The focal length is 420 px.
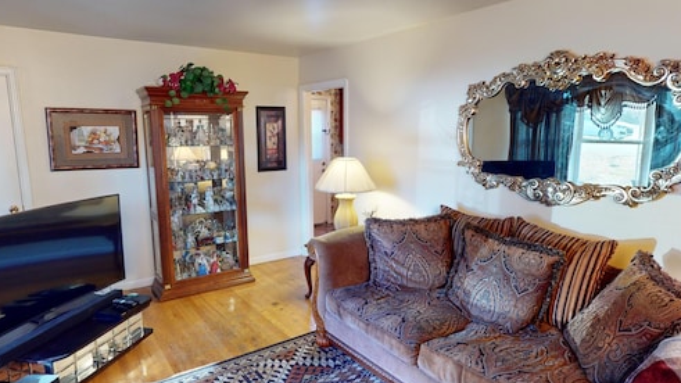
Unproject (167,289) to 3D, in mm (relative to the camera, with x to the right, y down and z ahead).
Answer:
(-1552, 876, 3767)

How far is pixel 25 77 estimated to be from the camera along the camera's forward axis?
3.34 meters

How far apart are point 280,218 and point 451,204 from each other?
2256 millimetres

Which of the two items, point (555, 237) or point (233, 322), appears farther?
point (233, 322)

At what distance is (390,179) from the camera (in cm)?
377

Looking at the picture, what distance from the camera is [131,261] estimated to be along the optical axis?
3989 millimetres

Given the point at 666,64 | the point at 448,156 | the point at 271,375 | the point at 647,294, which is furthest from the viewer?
the point at 448,156

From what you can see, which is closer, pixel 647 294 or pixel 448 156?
pixel 647 294

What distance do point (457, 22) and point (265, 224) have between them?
2.89 m

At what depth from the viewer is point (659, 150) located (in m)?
2.14

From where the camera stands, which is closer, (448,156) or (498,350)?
(498,350)

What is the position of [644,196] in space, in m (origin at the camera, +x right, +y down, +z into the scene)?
(1.58, 0.03, 2.21)

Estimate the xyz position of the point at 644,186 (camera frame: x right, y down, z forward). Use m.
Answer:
(1.58, -0.02, 2.20)

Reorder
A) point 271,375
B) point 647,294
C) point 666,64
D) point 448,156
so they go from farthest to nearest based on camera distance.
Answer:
point 448,156 > point 271,375 > point 666,64 > point 647,294

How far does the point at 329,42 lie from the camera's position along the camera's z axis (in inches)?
152

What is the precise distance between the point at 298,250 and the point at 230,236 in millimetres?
1090

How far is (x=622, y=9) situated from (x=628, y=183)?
0.91 metres

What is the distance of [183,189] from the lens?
3.91 m

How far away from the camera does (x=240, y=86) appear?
4393 millimetres

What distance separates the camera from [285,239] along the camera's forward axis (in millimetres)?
4942

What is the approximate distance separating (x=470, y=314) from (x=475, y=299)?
0.09 metres

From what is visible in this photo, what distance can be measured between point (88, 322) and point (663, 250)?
3395 millimetres

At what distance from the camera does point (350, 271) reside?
2.83m
